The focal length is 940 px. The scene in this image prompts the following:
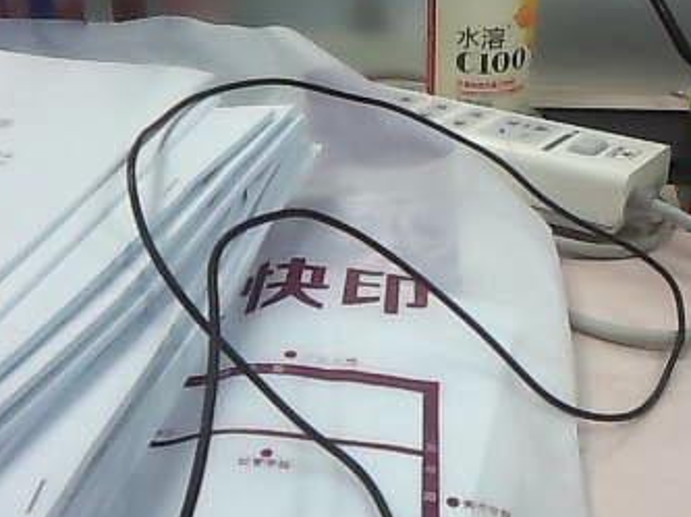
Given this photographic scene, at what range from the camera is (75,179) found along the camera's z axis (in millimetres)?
341

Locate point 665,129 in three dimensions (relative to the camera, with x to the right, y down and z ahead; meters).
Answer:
(0.203, -0.082, 0.591)

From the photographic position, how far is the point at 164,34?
0.468 m

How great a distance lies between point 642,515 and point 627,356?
9.1 centimetres

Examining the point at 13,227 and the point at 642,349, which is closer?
the point at 13,227

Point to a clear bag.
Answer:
(30,401)

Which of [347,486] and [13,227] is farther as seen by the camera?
[13,227]

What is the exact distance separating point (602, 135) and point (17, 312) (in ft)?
1.020

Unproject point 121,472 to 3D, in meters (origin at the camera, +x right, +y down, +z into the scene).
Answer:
(-0.062, 0.060, 0.266)

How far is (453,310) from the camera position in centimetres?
36.0

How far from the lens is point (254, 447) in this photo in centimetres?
29.2

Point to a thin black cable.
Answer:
[335,449]

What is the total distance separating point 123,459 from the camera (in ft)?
0.876

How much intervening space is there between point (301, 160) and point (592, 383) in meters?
0.154

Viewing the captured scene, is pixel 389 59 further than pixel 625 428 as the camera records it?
Yes

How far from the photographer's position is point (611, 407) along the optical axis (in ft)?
1.165

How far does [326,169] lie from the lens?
44.5 cm

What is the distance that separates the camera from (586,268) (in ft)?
1.464

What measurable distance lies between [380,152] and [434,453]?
0.619 feet
